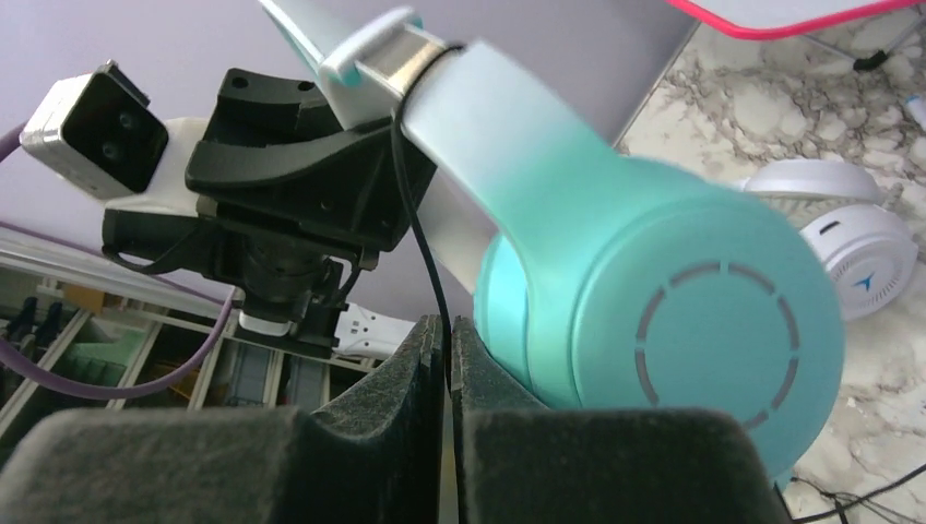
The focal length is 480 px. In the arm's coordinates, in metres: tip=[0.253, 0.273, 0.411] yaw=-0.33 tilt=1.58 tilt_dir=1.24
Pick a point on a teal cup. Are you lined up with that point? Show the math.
Teal cup: at (677, 316)
Spot straight below the gripper: right of the picture
Gap right in the picture ≈ 0.066 m, ignoring height (the point only appears left of the landing spot because of the viewpoint)
Gap up in the picture ≈ -0.030 m
Picture right, in the arm's axes = (cos(yaw), sin(yaw)) = (cos(-0.33), sin(-0.33)) = (0.946, -0.324)
Picture up, in the arm's axes = (-sin(yaw), cos(yaw)) = (0.324, 0.946)
Move = gap right · picture right + gap up · picture up = 0.066 · (0.946, -0.324) + (-0.030) · (0.324, 0.946) = (0.053, -0.050) m
Goal = tip + move = (0.253, 0.273) + (0.053, -0.050) = (0.306, 0.223) m
Length of the move = √(0.053² + (-0.050)²) = 0.073 m
Lined up (within 0.02 m)? 0.073 ≥ 0.02, so no
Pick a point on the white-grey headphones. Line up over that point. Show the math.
White-grey headphones: at (864, 258)
Spot straight below the gripper: right of the picture
Gap right in the picture ≈ 0.049 m, ignoring height (the point only appears left of the landing spot because of the viewpoint)
Gap up in the picture ≈ 0.144 m
Picture right, in the arm's axes = (cos(yaw), sin(yaw)) = (cos(-0.33), sin(-0.33)) = (0.946, -0.324)
Picture up, in the arm's axes = (-sin(yaw), cos(yaw)) = (0.324, 0.946)
Move = gap right · picture right + gap up · picture up = 0.049 · (0.946, -0.324) + 0.144 · (0.324, 0.946) = (0.093, 0.120) m
Goal = tip + move = (0.253, 0.273) + (0.093, 0.120) = (0.346, 0.393) m
Length of the move = √(0.093² + 0.120²) = 0.152 m
Lined up to begin with (within 0.02 m)? 0.152 ≥ 0.02, so no
